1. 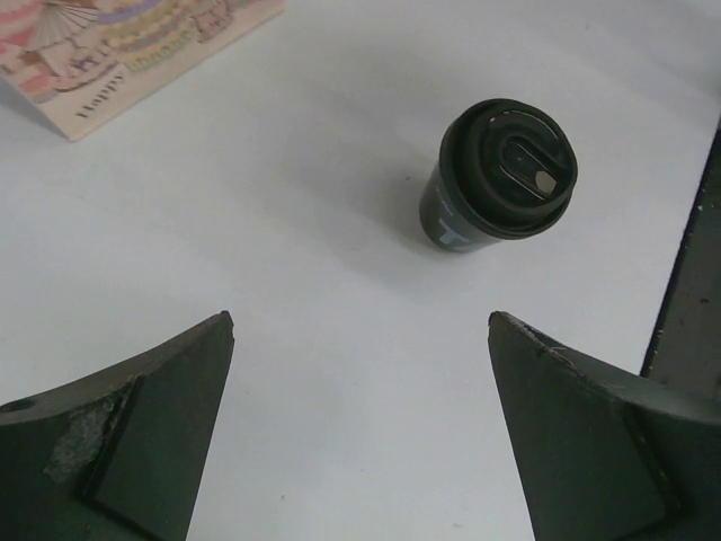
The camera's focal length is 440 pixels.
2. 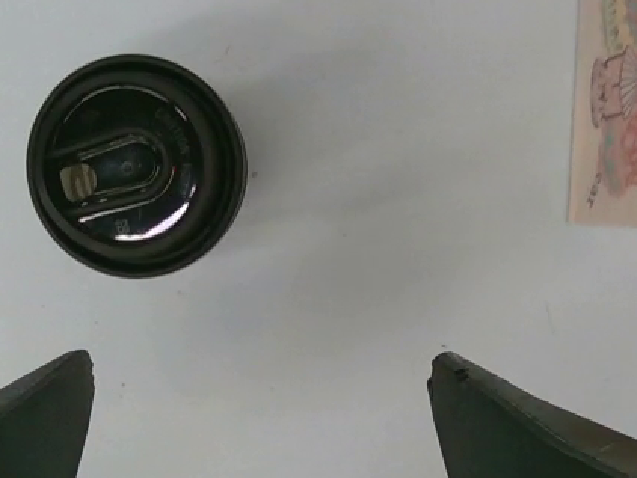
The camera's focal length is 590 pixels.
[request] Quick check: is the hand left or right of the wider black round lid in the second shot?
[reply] right
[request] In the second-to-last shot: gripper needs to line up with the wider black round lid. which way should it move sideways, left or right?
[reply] right
